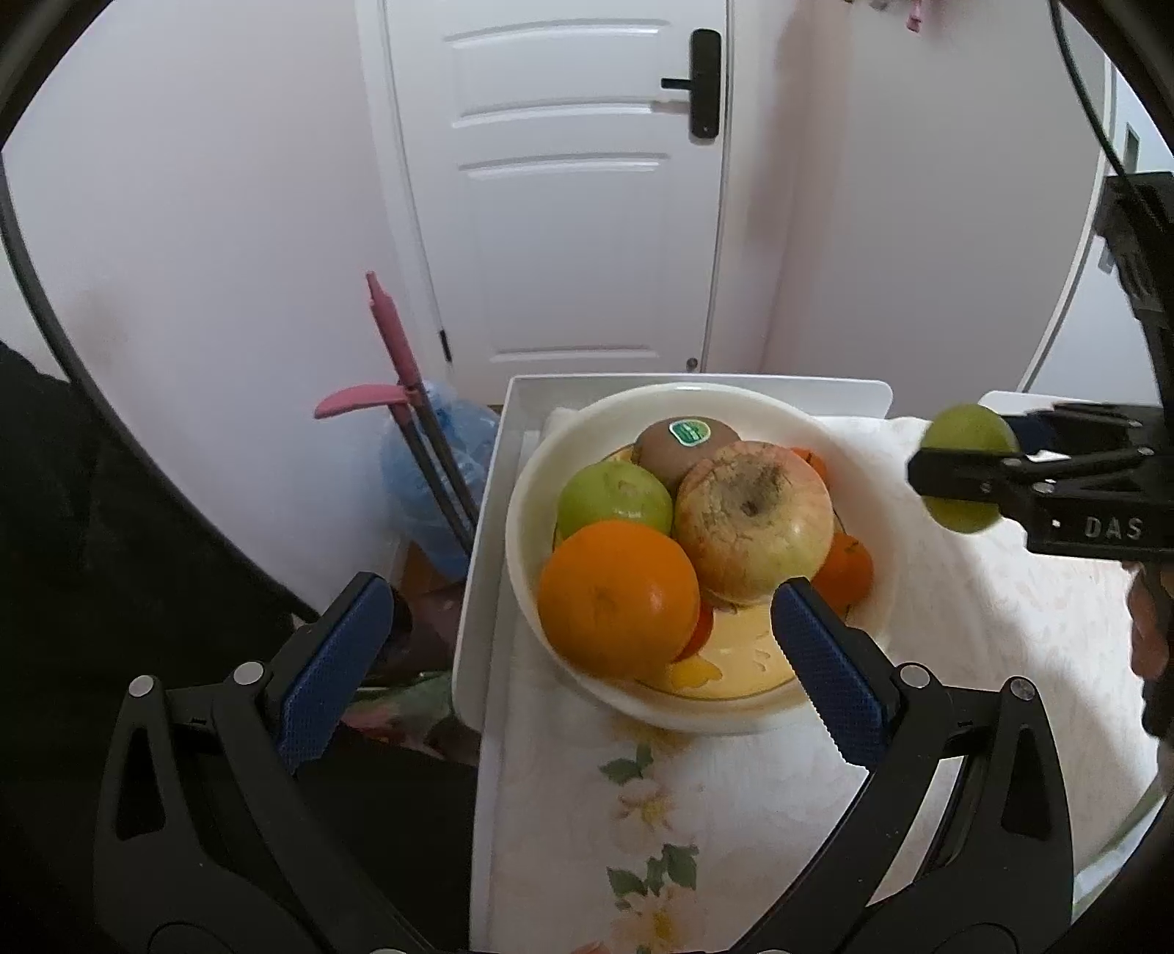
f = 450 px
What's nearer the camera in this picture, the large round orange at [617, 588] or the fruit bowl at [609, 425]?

The large round orange.

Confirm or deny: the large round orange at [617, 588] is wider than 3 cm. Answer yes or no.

Yes.

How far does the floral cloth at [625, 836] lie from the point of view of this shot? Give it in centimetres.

Approx. 13.1 cm.

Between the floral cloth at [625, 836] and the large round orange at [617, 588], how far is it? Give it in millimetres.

Approx. 111 mm.

